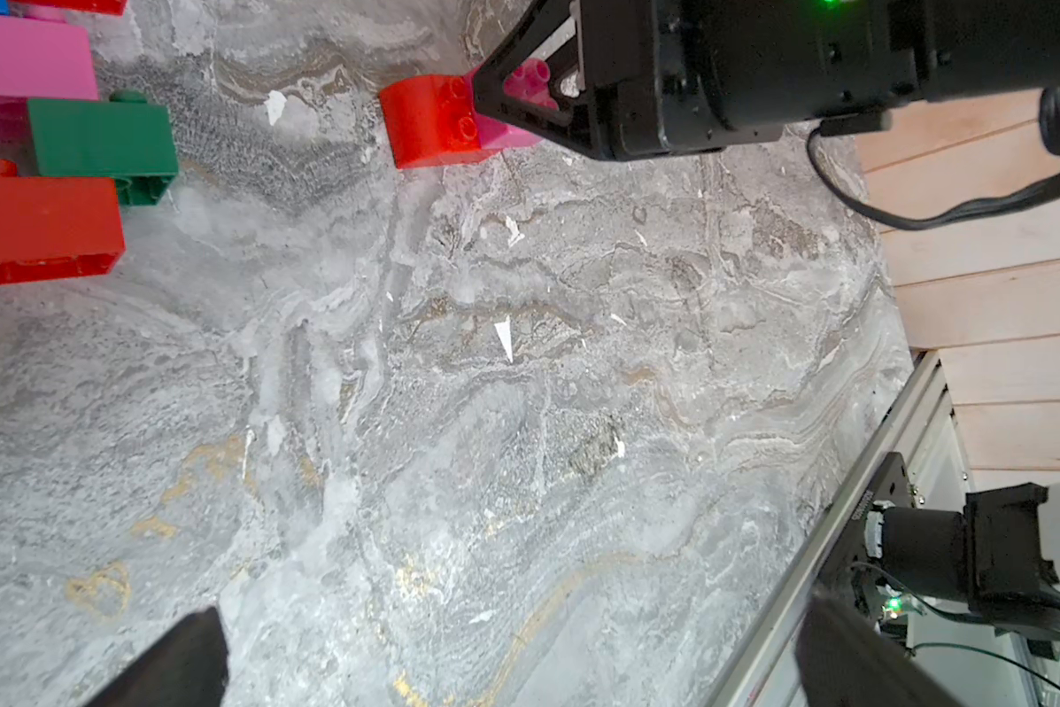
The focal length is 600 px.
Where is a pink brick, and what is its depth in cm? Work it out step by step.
Location: (0, 60)
Edges: (11, 17), (11, 140)
Span in pixels = 140 - 17 = 123 px
Actual span: about 3.0 cm
Distance from the camera = focal length * actual span / span in pixels = 600 * 3.0 / 123 = 14.6 cm
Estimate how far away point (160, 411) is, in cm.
18.2
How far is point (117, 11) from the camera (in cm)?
18.8
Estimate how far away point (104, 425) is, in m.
0.172
